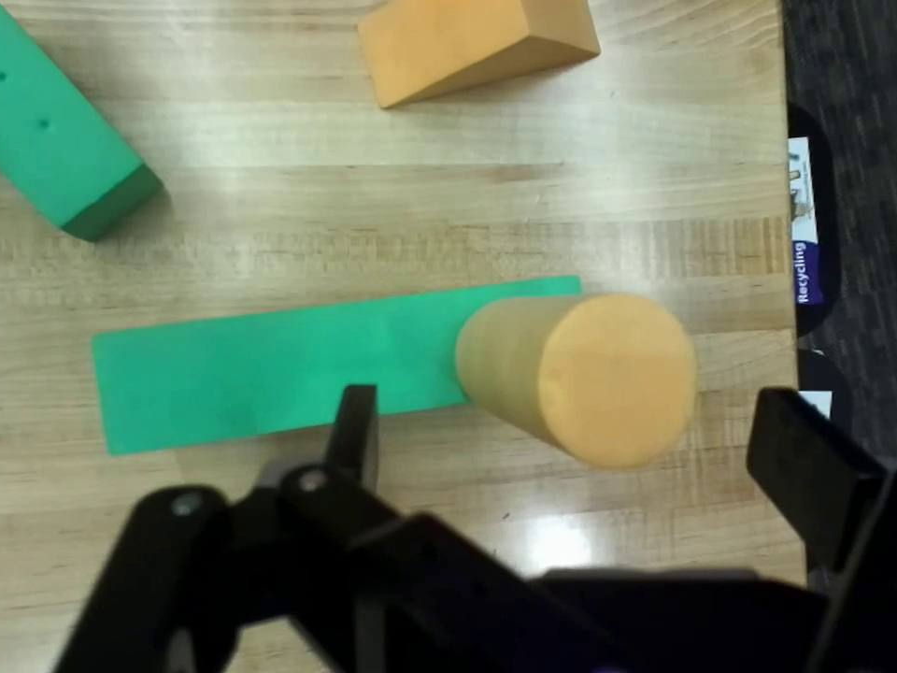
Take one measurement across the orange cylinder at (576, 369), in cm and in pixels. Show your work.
Physical size ≈ 3.4 cm
Edges: (576, 295), (576, 459)
Apparent size = 459 − 295 = 164 px
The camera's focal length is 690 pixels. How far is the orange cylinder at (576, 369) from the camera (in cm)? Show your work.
Distance from the camera = focal length × physical size / apparent size = 690 × 3.4 / 164 = 14.3 cm
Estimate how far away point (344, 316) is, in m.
0.210
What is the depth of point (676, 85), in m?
0.312
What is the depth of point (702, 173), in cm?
31.5
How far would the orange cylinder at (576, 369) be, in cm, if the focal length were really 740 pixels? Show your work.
Distance from the camera = focal length × physical size / apparent size = 740 × 3.4 / 164 = 15.3 cm
